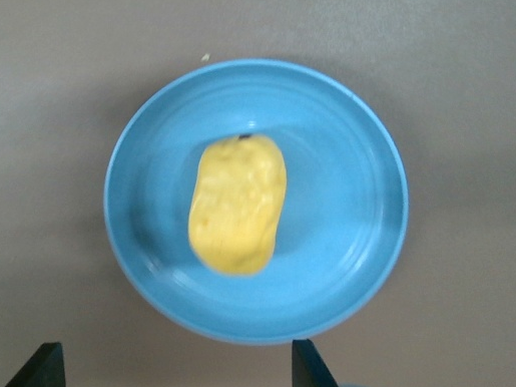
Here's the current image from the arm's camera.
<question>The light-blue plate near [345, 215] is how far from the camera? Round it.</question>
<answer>26 cm</answer>
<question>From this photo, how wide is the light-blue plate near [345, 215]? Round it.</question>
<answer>19 cm</answer>
